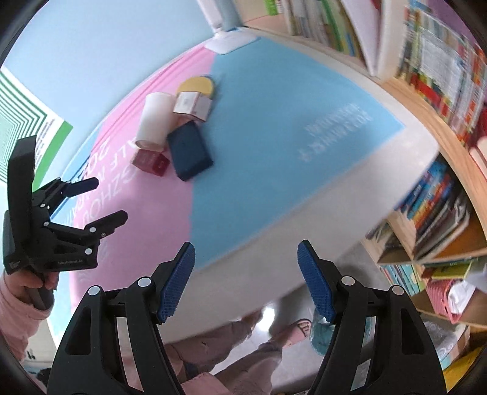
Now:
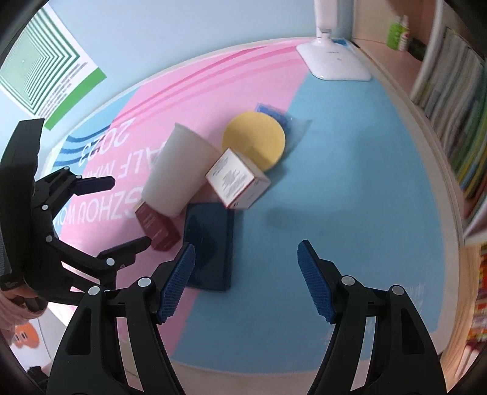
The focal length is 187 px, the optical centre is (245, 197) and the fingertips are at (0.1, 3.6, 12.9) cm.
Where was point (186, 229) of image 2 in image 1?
[172, 153]
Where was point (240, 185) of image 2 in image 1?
[194, 99]
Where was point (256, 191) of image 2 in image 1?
[205, 104]
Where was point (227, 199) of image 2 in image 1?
[189, 110]
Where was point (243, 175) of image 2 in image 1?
[194, 94]
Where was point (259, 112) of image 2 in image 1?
[192, 76]
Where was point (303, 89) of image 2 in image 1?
[215, 63]
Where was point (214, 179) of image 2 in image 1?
[178, 108]
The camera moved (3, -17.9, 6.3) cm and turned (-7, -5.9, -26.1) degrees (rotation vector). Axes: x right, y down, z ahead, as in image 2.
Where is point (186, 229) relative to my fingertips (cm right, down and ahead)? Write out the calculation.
In image 1: (172, 153)
Lens distortion: too large to triangulate
Depth ~ 19.0 cm
Right of the camera ~ -6.3 cm
Down from the camera ~ 3.4 cm
Offset = (right, down, depth) - fingertips = (-6.3, 3.4, 19.0) - (0.1, 3.6, 12.9) = (-6.4, -0.2, 6.1) cm
Is that point where the fingertips would close? no
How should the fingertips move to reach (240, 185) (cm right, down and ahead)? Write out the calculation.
In image 1: (194, 99)
Lens distortion: too large to triangulate
Depth ~ 16.4 cm
Right of the camera = (x - centre x) * depth / focal length = (240 - 245) * 16.4 / 187 = -0.4 cm
Down from the camera = (y - centre y) * depth / focal length = (185 - 197) * 16.4 / 187 = -1.1 cm
Offset = (right, down, depth) - fingertips = (-0.4, -1.1, 16.4) - (0.1, 3.6, 12.9) = (-0.5, -4.7, 3.5) cm
Is that point where the fingertips would close? no
